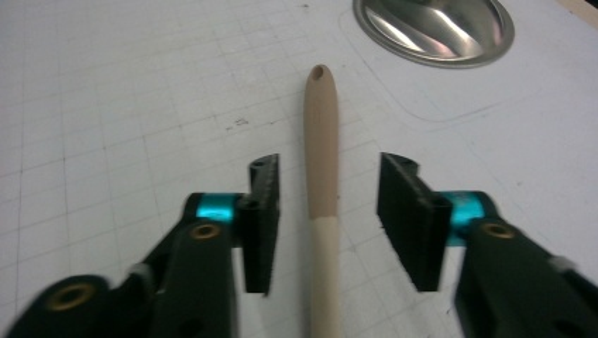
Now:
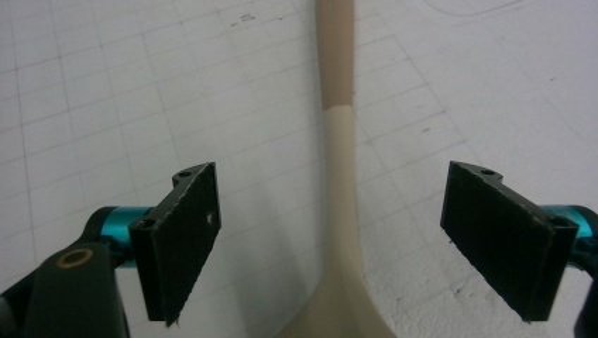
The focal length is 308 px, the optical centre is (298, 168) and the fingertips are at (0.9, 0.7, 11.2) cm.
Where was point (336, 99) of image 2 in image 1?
[322, 209]
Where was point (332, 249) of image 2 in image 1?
out of view
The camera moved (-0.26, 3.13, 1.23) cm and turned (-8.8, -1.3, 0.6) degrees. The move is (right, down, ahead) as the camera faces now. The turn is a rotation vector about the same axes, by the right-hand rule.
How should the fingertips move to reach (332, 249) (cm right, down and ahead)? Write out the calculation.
Same point in image 1: out of view, so can't triangulate
Estimated depth ≈ 14.0 cm
Right of the camera = (x − centre x) × depth / focal length = (332 − 298) × 14.0 / 308 = 1.5 cm
Down from the camera = (y − centre y) × depth / focal length = (249 − 168) × 14.0 / 308 = 3.7 cm
Offset = (right, down, depth) − fingertips = (1.5, 3.7, 14.0) − (0.9, 0.7, 11.2) = (0.6, 3.0, 2.8) cm
If I closed now, would that point be between the fingertips? no
